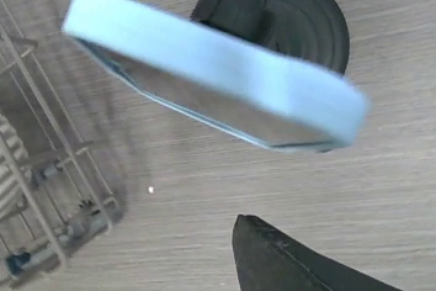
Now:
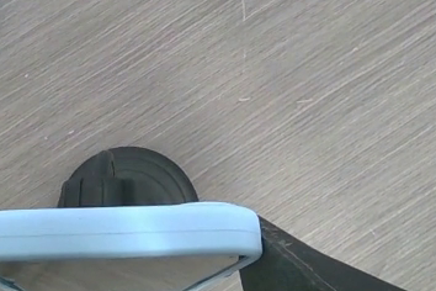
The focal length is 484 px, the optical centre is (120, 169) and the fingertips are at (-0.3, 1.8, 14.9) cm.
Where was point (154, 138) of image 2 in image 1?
out of view
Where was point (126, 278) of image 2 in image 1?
[226, 110]
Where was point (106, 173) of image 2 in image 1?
out of view
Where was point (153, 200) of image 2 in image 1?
[298, 43]
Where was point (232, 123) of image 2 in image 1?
out of view
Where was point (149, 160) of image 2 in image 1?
[316, 1]
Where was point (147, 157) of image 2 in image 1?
out of view
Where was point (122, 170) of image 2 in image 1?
[280, 0]
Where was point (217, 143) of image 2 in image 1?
[404, 10]
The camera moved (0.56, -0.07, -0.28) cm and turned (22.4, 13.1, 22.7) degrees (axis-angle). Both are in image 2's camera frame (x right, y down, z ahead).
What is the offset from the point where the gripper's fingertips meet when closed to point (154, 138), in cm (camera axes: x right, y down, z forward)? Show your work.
In image 1: out of view, so can't triangulate
Depth by eye ≈ 39.3 cm
Right of the camera = (x - centre x) * depth / focal length = (154 - 120) * 39.3 / 484 = 2.8 cm
Down from the camera = (y - centre y) * depth / focal length = (138 - 169) * 39.3 / 484 = -2.5 cm
Offset = (right, down, depth) - fingertips = (2.8, -2.5, 39.3) - (-0.3, 1.8, 14.9) = (3.1, -4.3, 24.4) cm
Would the fingertips close on that exact spot? no
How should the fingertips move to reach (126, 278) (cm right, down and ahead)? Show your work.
In image 1: (226, 110)
Lens distortion: small
With the camera's turn undone = (226, 110) rotated by (-22.4, -13.1, -22.7) degrees = (123, 283)
Shift in y = 283 - 278 = 5 px, too small to triangulate
Depth by eye ≈ 15.2 cm
Right of the camera = (x - centre x) * depth / focal length = (126 - 120) * 15.2 / 484 = 0.2 cm
Down from the camera = (y - centre y) * depth / focal length = (278 - 169) * 15.2 / 484 = 3.4 cm
Offset = (right, down, depth) - fingertips = (0.2, 3.4, 15.2) - (-0.3, 1.8, 14.9) = (0.5, 1.6, 0.3) cm
Would the fingertips close on that exact spot? maybe
